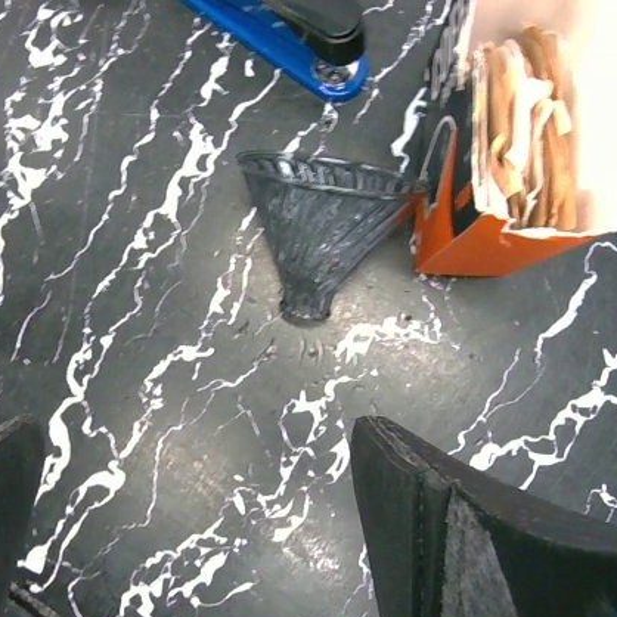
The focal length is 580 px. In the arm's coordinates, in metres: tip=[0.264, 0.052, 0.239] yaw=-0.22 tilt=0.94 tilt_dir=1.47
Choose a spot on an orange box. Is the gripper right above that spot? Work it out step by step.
Orange box: at (465, 239)
Where the gripper would land: (258, 402)
Error right in the picture ≈ 0.102 m
Error up in the picture ≈ 0.077 m
Picture right, in the arm's axes = (cos(yaw), sin(yaw)) = (cos(-0.22), sin(-0.22)) = (0.976, -0.218)
Picture up, in the arm's axes = (-sin(yaw), cos(yaw)) = (0.218, 0.976)
Move = error right * picture right + error up * picture up = 0.102 * (0.976, -0.218) + 0.077 * (0.218, 0.976) = (0.116, 0.053) m
Goal = tip + move = (0.264, 0.052) + (0.116, 0.053) = (0.380, 0.105) m
Distance to move = sqrt(0.116^2 + 0.053^2) = 0.128 m
Lined up (within 0.02 m)? 0.128 >= 0.02, so no
